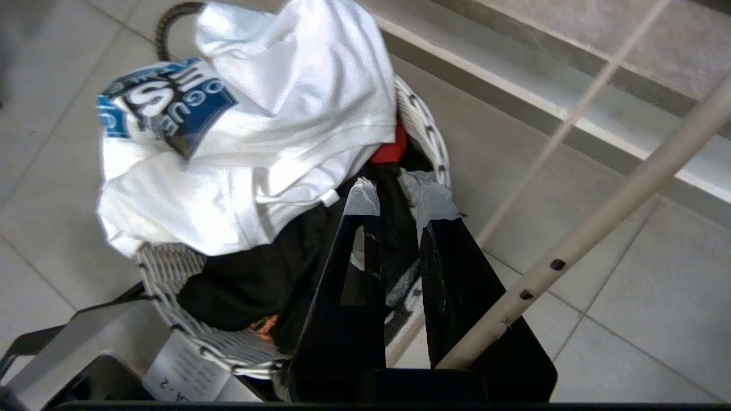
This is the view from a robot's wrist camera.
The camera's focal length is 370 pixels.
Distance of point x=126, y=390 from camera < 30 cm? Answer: no
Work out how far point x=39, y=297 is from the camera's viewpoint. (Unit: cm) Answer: I'd say 85.3 cm.
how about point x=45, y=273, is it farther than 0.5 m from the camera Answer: yes
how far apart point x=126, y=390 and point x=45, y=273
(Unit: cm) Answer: I get 57.2 cm.
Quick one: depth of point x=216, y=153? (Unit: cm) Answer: 32.7 cm from the camera.
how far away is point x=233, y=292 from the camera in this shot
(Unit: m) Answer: The depth is 0.415 m.
